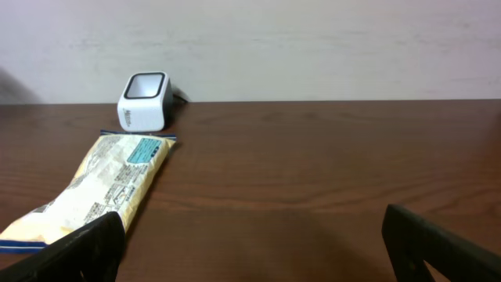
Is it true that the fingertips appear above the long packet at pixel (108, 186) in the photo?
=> no
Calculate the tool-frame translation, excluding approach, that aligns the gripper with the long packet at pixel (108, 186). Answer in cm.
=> left: 17.9 and down: 11.7
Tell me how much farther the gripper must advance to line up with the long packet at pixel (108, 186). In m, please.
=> 0.195
